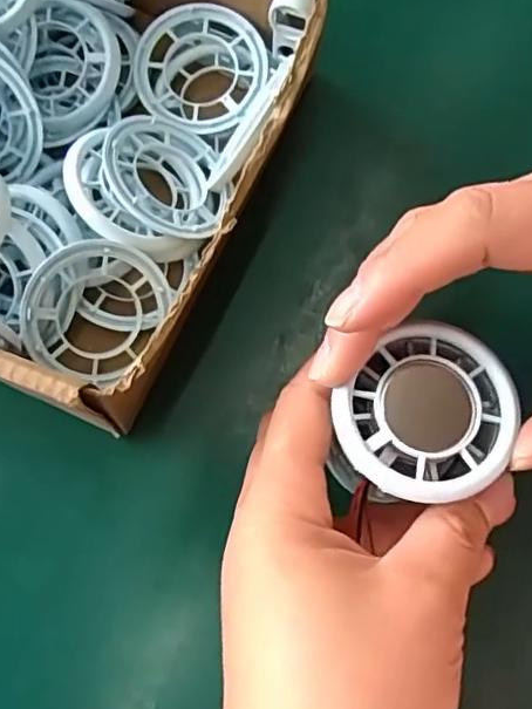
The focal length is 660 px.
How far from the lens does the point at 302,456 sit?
203mm

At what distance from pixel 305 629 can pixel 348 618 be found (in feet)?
0.038

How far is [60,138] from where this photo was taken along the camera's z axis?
0.276 meters

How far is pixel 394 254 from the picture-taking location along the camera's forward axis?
0.570 feet

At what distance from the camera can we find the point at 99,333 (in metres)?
0.260

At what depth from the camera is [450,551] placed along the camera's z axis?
0.636 ft

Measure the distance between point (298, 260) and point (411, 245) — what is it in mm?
117

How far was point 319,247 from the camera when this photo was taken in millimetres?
287

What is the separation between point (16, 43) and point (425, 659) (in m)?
0.263

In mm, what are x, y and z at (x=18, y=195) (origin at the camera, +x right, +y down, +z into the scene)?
(-94, -61, 247)

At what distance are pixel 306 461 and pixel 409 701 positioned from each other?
69 mm

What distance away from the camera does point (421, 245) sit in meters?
0.171

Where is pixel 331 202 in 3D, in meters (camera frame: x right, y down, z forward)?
(0.028, -0.067, 0.293)

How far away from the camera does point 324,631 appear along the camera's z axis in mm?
170

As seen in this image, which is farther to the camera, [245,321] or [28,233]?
[245,321]

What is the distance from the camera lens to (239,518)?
198 millimetres

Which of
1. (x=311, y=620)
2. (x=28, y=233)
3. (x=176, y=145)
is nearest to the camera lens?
(x=311, y=620)

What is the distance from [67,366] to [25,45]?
0.131 metres

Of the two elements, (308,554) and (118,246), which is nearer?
(308,554)

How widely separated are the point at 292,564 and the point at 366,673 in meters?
0.032

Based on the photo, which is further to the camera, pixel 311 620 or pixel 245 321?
pixel 245 321

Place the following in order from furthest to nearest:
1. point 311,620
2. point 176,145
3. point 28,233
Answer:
point 176,145, point 28,233, point 311,620

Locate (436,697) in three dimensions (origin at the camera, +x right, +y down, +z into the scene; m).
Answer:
(0.043, 0.087, 0.171)
